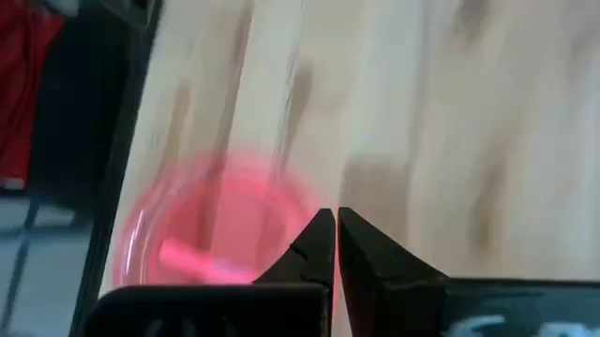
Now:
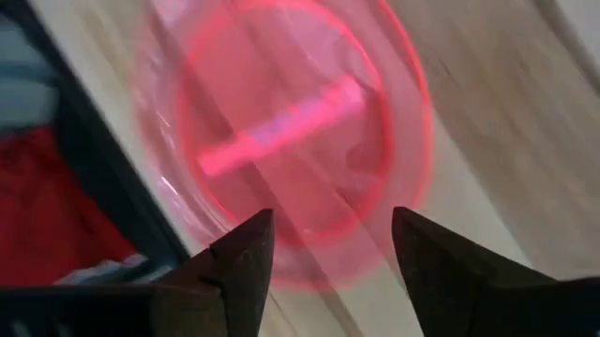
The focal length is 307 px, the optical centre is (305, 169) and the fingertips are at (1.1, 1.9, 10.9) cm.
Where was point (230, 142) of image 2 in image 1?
[197, 250]
